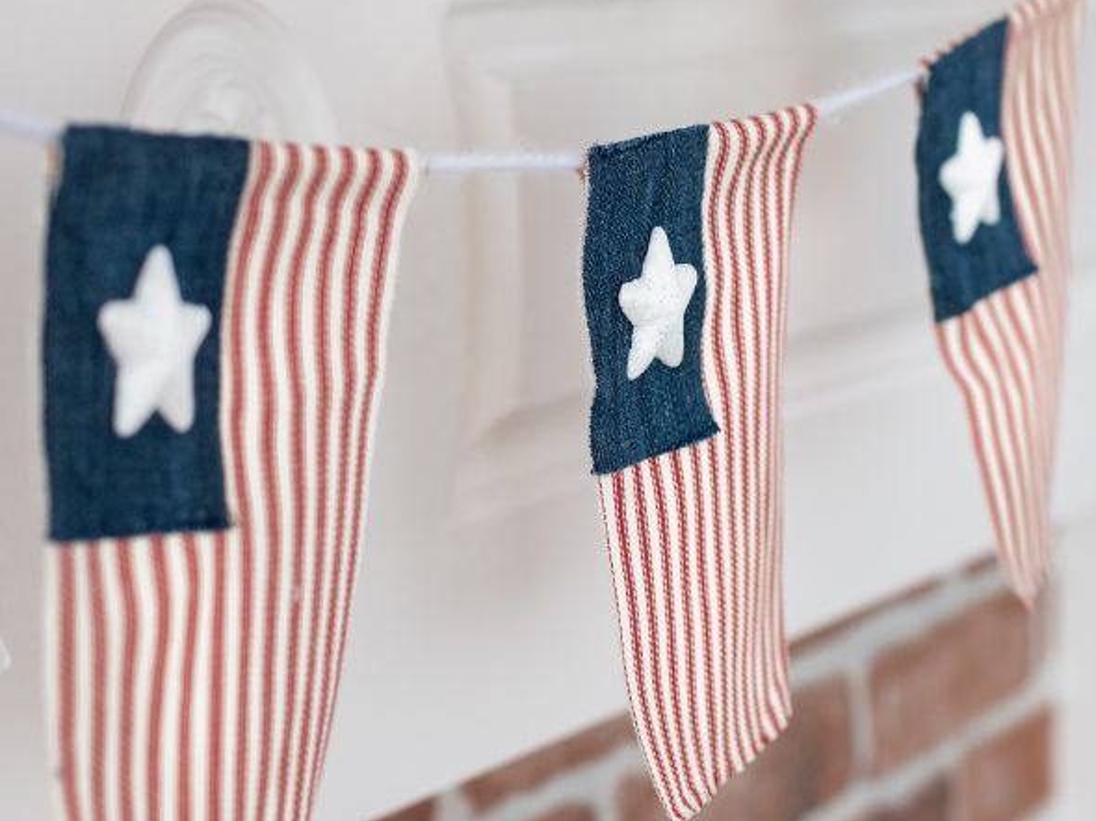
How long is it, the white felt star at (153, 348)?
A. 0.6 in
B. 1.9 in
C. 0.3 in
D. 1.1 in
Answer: B
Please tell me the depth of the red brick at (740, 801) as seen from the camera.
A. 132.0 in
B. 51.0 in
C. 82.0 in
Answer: B
